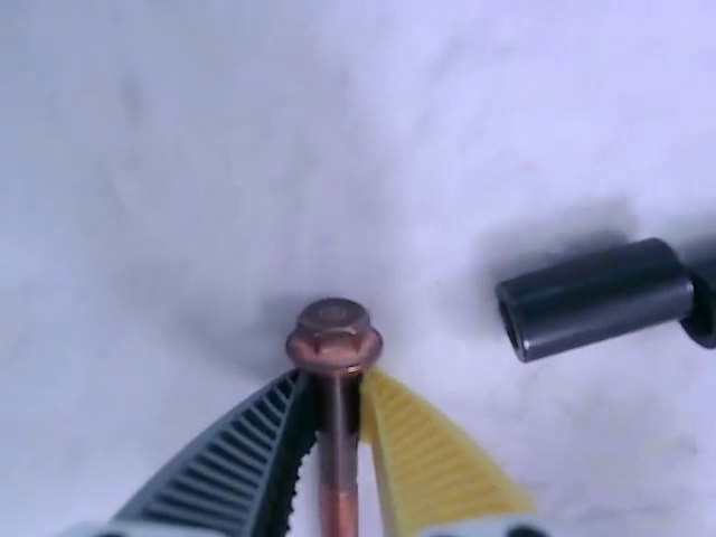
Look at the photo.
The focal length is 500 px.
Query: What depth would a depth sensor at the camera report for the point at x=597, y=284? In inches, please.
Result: 4.0
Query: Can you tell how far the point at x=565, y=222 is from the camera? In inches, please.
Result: 4.3
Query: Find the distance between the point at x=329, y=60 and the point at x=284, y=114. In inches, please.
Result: 0.5
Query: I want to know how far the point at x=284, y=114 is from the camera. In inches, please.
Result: 4.0
